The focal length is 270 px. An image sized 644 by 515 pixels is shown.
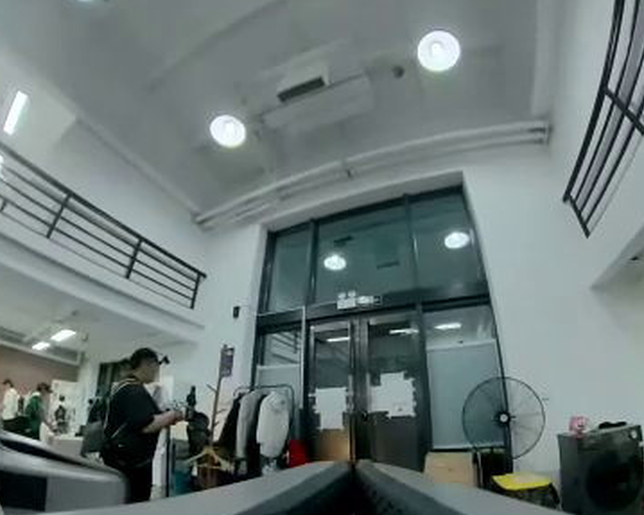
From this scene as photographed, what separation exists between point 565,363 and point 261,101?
20.172 feet

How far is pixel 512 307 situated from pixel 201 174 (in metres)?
6.452

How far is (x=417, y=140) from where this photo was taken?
4.292 metres

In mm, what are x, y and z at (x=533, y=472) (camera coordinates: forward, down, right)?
(1799, 2211, 2298)

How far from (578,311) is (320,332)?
12.020 ft

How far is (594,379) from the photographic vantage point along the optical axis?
1999 mm

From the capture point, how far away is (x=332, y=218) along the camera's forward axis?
5.447 meters

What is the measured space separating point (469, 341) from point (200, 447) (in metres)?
3.592

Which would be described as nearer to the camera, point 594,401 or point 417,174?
point 594,401

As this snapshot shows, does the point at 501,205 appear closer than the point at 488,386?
No

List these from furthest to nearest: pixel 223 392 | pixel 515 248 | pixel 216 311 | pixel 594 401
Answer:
1. pixel 216 311
2. pixel 223 392
3. pixel 515 248
4. pixel 594 401

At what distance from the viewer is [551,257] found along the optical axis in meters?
2.963

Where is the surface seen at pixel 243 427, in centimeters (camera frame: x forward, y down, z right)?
(314.1, 221.3, -113.0)

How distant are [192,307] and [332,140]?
4252mm

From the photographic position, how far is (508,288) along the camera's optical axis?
303.0 cm

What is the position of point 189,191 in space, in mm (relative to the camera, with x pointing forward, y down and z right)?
(5908, -1524, -2877)

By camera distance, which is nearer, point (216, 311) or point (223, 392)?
point (223, 392)

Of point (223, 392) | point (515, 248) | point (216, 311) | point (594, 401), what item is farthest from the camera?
point (216, 311)

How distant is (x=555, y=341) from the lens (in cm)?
244.1

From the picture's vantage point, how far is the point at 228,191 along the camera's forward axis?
254.96 inches

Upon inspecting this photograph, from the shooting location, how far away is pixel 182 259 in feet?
17.447

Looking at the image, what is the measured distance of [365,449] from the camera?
2.958 m

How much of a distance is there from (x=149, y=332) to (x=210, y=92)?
14.439 ft
